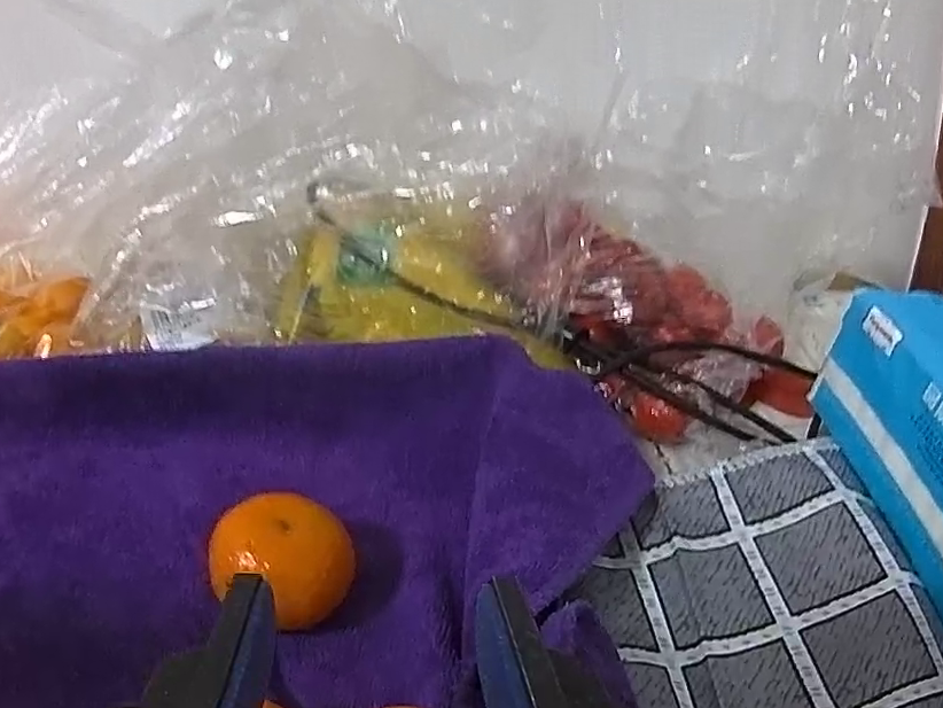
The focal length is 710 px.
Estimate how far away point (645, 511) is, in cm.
22.7
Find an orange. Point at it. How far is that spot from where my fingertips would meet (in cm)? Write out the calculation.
Where the fingertips would meet: at (380, 611), depth ≈ 12.9 cm
Orange: at (288, 538), depth ≈ 19.4 cm
Ahead = object depth - fingertip depth = 19.4 - 12.9 = 6.5 cm
Right of the fingertips ≈ -2.5 cm
Down from the fingertips ≈ -0.3 cm
Distance = √(ahead² + right² + down²) = √(6.5² + (-2.5)² + (-0.3)²) = 7.0 cm
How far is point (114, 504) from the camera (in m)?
0.25
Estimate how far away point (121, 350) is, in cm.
30.5
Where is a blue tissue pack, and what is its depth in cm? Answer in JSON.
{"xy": [925, 445], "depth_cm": 17.8}
